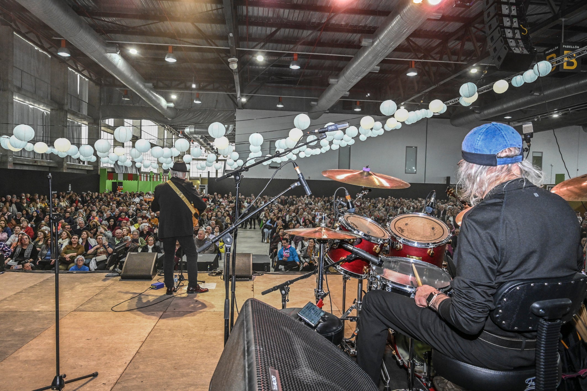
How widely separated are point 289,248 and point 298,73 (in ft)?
31.1

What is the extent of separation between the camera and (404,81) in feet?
46.3

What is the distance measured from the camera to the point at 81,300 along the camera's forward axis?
136 inches

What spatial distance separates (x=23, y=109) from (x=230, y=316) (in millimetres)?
15945

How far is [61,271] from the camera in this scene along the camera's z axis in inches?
178

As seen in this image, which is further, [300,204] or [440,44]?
[300,204]

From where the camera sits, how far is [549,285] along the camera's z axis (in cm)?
114

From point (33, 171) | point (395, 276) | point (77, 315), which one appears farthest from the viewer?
point (33, 171)

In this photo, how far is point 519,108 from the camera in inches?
491

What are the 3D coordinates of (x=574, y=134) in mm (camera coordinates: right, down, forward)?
(14869, -3209, 18594)

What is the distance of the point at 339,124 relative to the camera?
7.36ft

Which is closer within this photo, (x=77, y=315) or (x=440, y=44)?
(x=77, y=315)

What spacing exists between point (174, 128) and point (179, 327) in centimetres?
2267

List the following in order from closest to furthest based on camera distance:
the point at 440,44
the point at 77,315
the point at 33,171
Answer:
the point at 77,315, the point at 440,44, the point at 33,171

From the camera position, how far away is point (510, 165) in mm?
1308

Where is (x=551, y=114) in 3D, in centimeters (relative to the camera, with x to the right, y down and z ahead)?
(1057, -331, 1442)

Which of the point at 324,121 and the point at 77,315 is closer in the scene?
the point at 77,315

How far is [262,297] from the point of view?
3.67 meters

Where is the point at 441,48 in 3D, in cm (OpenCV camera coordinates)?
(410, -406, 973)

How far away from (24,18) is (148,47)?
351cm

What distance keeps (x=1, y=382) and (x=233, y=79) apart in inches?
575

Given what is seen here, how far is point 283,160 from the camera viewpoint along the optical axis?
16.6m

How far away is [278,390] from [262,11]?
9.61 metres
